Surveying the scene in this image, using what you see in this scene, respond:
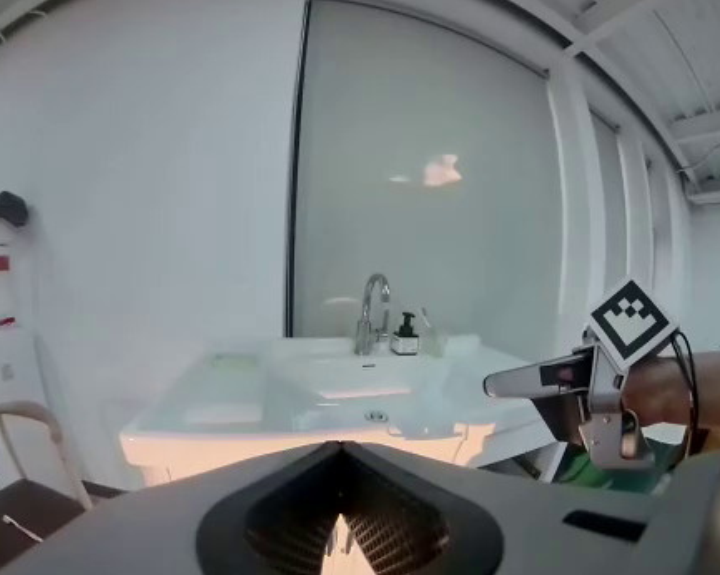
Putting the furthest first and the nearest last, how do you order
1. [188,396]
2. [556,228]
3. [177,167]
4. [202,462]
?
[556,228] > [177,167] > [188,396] > [202,462]

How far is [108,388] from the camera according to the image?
24.27 inches

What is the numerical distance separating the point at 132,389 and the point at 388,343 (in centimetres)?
95.5

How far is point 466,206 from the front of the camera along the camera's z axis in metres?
1.123

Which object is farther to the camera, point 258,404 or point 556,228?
point 556,228

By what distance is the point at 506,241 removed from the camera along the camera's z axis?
1.188 m

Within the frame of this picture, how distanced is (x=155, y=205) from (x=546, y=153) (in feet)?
6.484

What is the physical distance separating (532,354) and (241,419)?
150.3 centimetres

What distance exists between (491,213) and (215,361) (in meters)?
1.317

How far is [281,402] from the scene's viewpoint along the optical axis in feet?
1.752

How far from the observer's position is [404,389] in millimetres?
784

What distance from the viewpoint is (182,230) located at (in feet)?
2.269

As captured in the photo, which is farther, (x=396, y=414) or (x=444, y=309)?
(x=444, y=309)

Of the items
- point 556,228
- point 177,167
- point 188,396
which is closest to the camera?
point 188,396

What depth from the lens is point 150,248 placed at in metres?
0.664

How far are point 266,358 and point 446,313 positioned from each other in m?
0.786

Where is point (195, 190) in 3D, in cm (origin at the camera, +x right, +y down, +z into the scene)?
(-52.5, -33.0, 69.8)

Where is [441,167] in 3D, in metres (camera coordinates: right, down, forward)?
(0.374, -0.552, 1.089)

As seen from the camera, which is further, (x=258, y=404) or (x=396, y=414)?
(x=396, y=414)

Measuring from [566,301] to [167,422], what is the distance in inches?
72.42

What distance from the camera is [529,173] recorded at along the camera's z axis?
1.238 metres

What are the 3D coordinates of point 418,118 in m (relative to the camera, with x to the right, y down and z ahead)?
(0.277, -0.784, 1.060)

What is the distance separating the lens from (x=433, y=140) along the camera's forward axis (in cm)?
107.9
